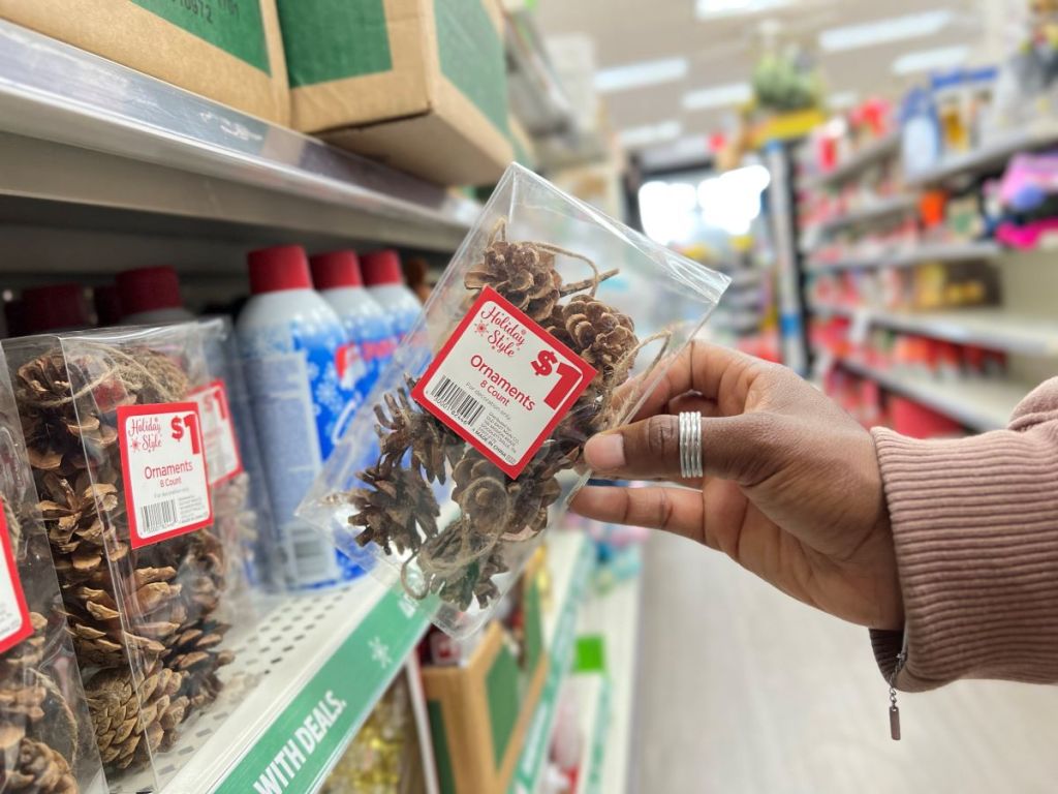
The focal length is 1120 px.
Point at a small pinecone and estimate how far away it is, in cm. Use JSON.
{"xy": [133, 719], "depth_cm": 36.3}
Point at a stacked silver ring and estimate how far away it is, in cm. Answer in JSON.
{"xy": [690, 445], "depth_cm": 40.7}
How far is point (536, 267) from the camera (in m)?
0.41
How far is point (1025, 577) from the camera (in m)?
0.41
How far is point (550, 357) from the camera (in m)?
0.40
